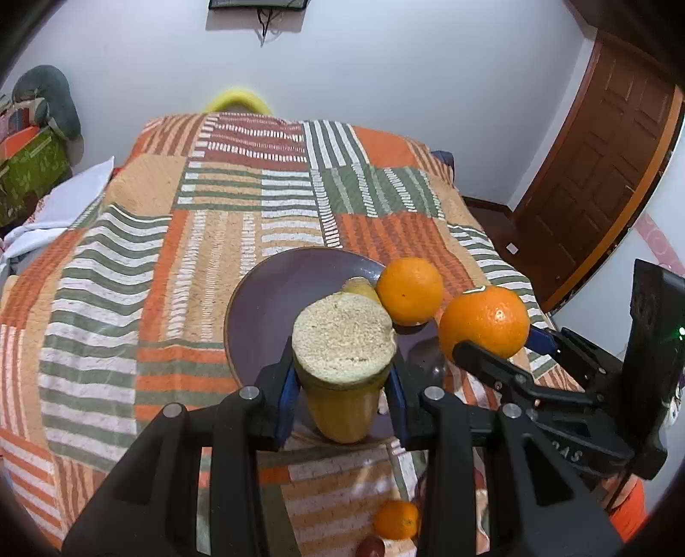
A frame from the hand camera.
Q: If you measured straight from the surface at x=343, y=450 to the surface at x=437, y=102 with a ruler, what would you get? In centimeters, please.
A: The distance is about 151.0 centimeters.
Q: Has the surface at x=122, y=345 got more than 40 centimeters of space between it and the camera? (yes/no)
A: No
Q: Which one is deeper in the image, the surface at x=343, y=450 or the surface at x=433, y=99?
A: The more distant is the surface at x=433, y=99.
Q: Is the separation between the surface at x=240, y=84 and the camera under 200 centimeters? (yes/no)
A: Yes
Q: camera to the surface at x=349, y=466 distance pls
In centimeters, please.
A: It's about 15.6 centimeters away.
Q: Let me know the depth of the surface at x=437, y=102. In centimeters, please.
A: Roughly 111.8 centimeters.
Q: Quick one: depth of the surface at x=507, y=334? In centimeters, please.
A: 13.5 centimeters, roughly.
